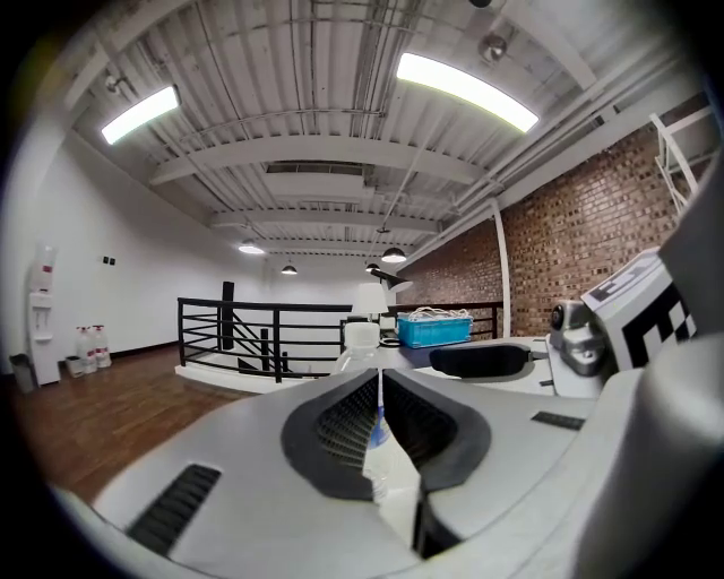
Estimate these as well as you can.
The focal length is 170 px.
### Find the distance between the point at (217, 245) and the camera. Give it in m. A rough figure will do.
3.07 m.

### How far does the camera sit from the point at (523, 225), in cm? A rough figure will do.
167 cm.

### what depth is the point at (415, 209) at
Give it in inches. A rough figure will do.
125 in.

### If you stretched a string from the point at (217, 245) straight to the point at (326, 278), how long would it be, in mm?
3076 mm.

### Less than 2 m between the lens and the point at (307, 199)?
No.

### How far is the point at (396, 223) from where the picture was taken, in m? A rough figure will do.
3.45 m.

